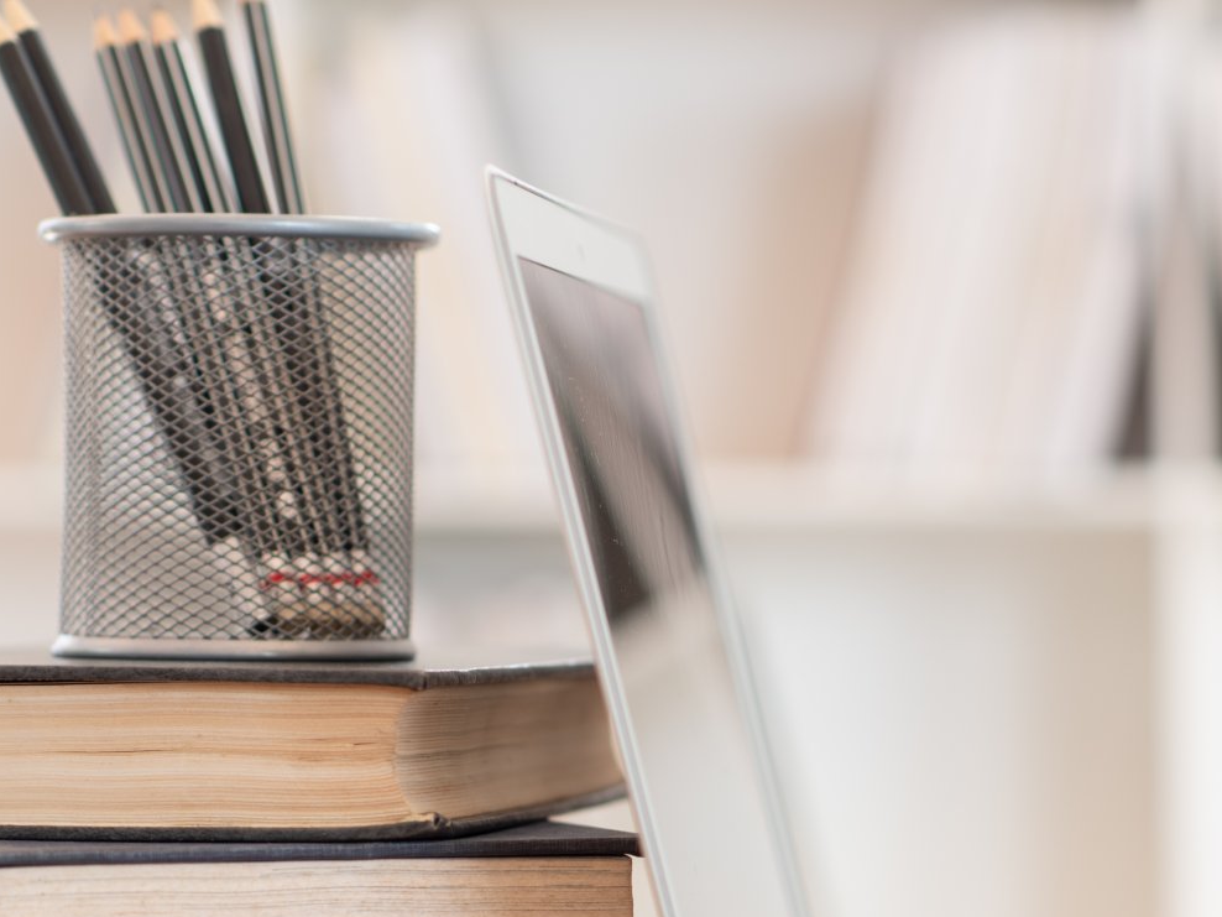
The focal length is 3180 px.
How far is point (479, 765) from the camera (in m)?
0.708
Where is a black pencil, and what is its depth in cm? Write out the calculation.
Pixel: (126, 118)
Edges: (98, 17), (153, 210)
Apparent size = √((153 − 98)² + (210 − 17)²) = 201 px
Physical size ≈ 4.4 cm
Depth = focal length × physical size / apparent size = 3180 × 4.4 / 201 = 69.6 cm
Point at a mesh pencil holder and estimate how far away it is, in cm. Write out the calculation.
Pixel: (239, 434)
Edges: (239, 220), (239, 654)
Apparent size = 654 − 220 = 434 px
Physical size ≈ 9.4 cm
Depth = focal length × physical size / apparent size = 3180 × 9.4 / 434 = 68.9 cm
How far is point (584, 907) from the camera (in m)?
0.679
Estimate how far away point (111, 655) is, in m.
0.691
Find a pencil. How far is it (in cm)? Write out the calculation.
Pixel: (151, 113)
Edges: (121, 12), (182, 213)
Apparent size = √((182 − 121)² + (213 − 12)²) = 210 px
Physical size ≈ 4.6 cm
Depth = focal length × physical size / apparent size = 3180 × 4.6 / 210 = 69.7 cm
